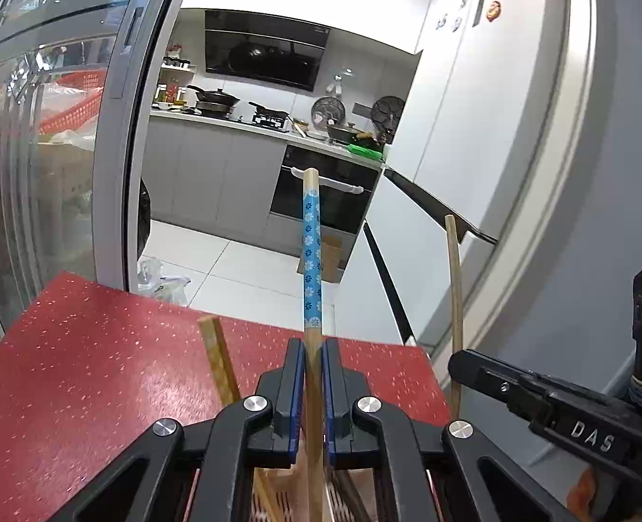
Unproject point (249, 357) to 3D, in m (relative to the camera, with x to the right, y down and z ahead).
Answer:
(-0.108, 0.147, 0.421)

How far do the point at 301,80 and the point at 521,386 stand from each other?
2.27m

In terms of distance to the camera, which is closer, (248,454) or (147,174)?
(248,454)

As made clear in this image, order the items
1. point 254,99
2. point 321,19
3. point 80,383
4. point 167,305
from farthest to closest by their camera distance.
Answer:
point 254,99, point 321,19, point 167,305, point 80,383

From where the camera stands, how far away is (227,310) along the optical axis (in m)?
1.34

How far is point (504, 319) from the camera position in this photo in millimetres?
403

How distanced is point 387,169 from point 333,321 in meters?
0.79

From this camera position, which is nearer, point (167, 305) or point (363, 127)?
point (167, 305)

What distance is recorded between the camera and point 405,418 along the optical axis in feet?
0.23

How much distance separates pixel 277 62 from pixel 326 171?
987 millimetres

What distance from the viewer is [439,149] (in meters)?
0.74

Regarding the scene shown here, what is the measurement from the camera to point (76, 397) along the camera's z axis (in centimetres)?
24.1

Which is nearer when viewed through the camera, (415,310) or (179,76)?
(415,310)

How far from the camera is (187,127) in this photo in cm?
159.8

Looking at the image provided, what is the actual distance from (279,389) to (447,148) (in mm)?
773

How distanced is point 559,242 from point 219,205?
6.047 feet

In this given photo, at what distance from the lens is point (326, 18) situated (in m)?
1.37

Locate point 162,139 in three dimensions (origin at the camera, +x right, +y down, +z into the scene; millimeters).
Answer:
(-1039, -809, 1620)

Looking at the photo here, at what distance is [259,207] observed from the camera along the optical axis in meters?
1.84

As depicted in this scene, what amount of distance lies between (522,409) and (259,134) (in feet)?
5.96

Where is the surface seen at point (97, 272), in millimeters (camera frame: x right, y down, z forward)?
(-417, 18, 434)

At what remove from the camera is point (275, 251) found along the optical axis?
198.1 cm

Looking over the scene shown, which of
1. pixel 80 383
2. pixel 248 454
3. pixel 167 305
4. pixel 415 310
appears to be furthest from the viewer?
pixel 415 310
